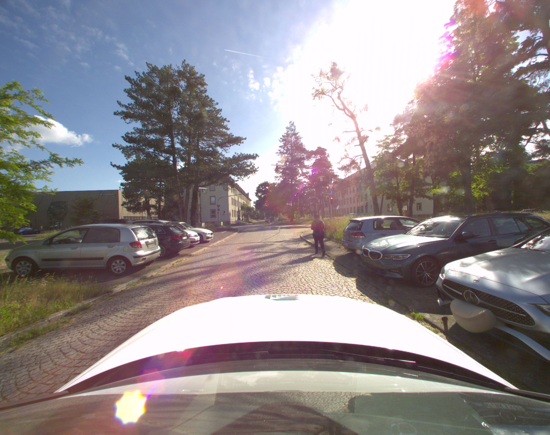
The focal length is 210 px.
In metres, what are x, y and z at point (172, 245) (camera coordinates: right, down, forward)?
(-4.48, 1.22, 8.68)

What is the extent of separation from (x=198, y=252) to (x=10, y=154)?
8.18 meters

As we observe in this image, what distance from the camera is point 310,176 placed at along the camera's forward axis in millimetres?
43771

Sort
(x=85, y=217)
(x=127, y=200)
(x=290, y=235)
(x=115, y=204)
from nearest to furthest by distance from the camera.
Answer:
1. (x=290, y=235)
2. (x=85, y=217)
3. (x=127, y=200)
4. (x=115, y=204)

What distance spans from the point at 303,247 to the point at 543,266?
872 centimetres

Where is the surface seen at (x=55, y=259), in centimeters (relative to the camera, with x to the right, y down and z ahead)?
(-634, 122, 585)

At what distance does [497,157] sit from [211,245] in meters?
23.7

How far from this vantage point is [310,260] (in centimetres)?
730

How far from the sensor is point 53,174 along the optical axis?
9.43 metres

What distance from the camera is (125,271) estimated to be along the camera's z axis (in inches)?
240

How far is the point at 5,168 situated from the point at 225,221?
5028cm

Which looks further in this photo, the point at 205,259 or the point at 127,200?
the point at 127,200

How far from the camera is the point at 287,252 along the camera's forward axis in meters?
9.31

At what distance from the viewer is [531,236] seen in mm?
3334

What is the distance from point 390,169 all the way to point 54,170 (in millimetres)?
36828

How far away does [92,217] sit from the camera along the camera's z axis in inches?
1608

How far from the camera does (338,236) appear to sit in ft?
37.2

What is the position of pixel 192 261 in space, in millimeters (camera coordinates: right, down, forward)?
(-3445, 1760, 8208)

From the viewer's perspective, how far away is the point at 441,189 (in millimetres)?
21300

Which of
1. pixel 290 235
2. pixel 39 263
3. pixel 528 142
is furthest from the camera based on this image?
pixel 290 235

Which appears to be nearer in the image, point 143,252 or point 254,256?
point 143,252

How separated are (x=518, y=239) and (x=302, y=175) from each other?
44029 millimetres

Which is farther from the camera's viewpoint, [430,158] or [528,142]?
[430,158]
